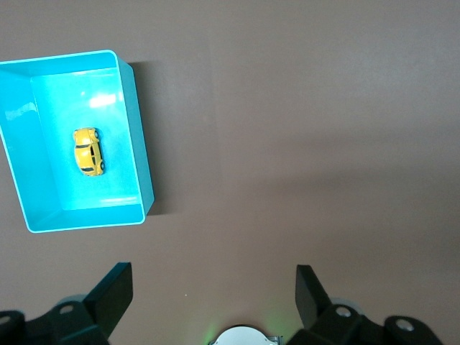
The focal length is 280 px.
[request] If I push the yellow toy car from its right side, will it move toward the centre or away from the centre of the photo?
[reply] away from the centre
[request] Turn this picture through a half turn: is the yellow toy car then on the right or left of it?
[reply] right
[request] If a hook dragged the turquoise plastic bin at pixel (x=53, y=96) horizontally until it reached the nearer side edge of the picture, would it move left or right?
[reply] left
